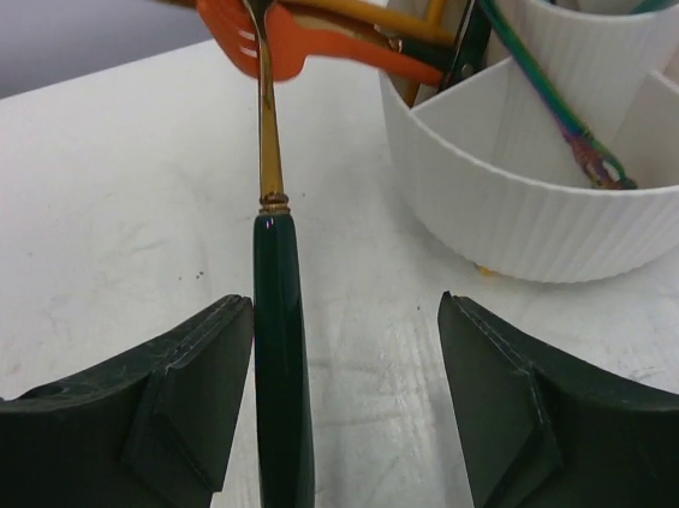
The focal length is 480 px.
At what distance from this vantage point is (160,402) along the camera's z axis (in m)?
0.08

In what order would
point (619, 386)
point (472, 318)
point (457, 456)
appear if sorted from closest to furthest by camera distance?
point (619, 386) → point (472, 318) → point (457, 456)

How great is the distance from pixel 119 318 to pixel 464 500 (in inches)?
7.32

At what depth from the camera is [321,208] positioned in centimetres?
25.7

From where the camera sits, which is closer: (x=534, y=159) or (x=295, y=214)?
(x=534, y=159)

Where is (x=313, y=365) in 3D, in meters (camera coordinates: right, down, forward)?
(-0.012, 0.052, 0.221)

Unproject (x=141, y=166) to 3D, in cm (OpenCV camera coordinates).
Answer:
(-12.3, -5.5, 29.3)

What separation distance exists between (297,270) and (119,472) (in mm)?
62

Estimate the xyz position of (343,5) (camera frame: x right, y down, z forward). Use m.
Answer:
(0.001, -0.078, 0.146)

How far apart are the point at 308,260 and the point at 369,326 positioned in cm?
4.8

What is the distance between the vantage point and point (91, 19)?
0.34 metres

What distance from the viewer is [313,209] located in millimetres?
258

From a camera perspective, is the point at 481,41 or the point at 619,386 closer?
the point at 619,386

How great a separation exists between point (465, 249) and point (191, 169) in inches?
6.94

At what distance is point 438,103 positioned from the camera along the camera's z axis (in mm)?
154

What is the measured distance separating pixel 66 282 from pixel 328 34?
0.21 meters

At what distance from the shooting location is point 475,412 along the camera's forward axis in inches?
4.34

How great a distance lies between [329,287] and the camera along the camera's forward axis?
0.776ft

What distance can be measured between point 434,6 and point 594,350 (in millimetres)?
160

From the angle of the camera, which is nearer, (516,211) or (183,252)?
(516,211)

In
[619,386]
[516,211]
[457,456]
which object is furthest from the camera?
[457,456]

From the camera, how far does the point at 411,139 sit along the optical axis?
16.1 cm

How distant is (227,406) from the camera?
0.399ft
